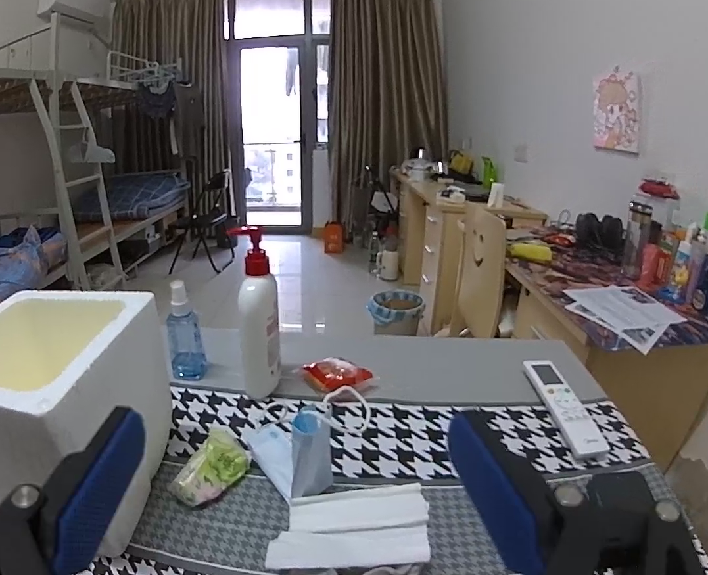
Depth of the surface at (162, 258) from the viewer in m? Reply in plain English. I'd say 3.20 meters.
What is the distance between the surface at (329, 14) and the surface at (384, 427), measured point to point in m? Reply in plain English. Just about 4.13 meters.
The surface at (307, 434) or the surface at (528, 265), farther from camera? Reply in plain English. Probably the surface at (528, 265).
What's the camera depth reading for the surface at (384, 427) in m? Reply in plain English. It's roughly 0.42 meters from the lens.
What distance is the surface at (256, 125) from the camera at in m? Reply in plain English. Estimated at 3.75 meters.
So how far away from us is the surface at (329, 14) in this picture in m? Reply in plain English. The surface at (329, 14) sits about 3.36 meters away.
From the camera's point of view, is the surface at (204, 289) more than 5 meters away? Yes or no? no
